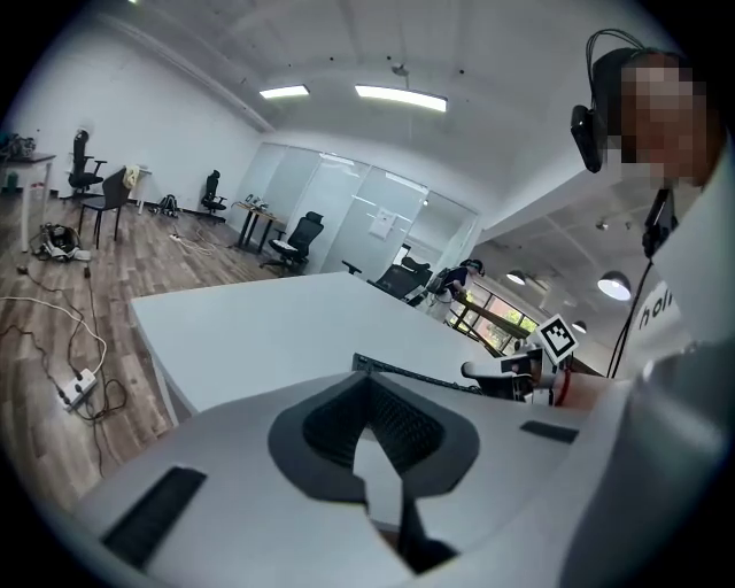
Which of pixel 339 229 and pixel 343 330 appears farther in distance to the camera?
pixel 339 229

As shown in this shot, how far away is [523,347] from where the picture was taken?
233 mm

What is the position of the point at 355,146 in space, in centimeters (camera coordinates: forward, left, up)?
(293.9, 20.7, 291.6)

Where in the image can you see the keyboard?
[389,368]

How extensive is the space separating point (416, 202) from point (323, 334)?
308.3 cm

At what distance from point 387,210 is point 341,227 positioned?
909 millimetres

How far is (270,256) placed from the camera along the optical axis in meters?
3.337

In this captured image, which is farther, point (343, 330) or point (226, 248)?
point (226, 248)

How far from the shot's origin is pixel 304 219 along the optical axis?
2.978 metres

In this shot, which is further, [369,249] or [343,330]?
[369,249]

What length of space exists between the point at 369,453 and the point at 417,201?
3.279 metres

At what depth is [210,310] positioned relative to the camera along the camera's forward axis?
237 millimetres

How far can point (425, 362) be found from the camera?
452 millimetres

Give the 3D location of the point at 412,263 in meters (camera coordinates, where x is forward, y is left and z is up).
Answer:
(1.879, -0.520, 0.298)

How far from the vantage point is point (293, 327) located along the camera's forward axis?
12.87 inches

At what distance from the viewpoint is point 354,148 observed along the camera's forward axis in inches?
116.24

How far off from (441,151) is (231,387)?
3894 mm

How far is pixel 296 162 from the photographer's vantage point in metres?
3.324
